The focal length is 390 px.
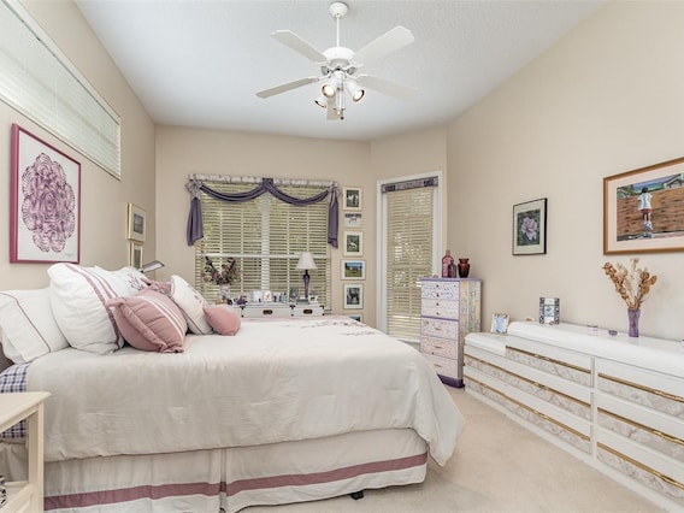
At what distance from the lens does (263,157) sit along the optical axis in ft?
17.1

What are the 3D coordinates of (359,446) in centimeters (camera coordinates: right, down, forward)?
(9, 99, 205)

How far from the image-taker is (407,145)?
204 inches

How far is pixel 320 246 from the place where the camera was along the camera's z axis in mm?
5391

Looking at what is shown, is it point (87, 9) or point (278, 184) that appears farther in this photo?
point (278, 184)

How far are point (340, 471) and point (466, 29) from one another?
9.98 feet

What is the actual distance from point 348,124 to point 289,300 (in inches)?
91.9

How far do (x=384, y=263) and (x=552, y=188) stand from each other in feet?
8.35

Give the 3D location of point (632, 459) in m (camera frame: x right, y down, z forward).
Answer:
(1.55, 1.08, 2.08)

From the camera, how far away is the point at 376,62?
11.0 feet

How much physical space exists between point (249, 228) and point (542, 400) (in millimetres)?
3844

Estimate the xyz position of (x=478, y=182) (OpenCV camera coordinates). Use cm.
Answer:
(148, -80, 425)

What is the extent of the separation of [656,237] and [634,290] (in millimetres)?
361

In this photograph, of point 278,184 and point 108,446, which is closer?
point 108,446

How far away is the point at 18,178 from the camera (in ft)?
6.47

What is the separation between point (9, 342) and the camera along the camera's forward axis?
1751 millimetres

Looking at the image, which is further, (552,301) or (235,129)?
(235,129)

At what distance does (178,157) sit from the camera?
4.98m

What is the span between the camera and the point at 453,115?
4.56 m

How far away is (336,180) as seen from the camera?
543 centimetres

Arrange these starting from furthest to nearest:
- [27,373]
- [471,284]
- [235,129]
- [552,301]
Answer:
[235,129] → [471,284] → [552,301] → [27,373]

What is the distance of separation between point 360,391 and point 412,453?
18.0 inches

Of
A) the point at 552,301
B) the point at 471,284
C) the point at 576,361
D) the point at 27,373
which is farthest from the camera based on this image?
the point at 471,284
